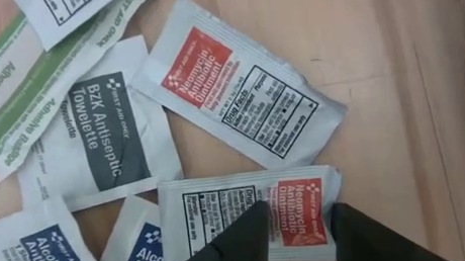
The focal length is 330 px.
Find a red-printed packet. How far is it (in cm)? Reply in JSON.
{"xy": [210, 75], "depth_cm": 10.5}
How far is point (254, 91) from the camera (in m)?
0.105
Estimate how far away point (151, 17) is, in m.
0.105
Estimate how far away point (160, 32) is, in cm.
10.6
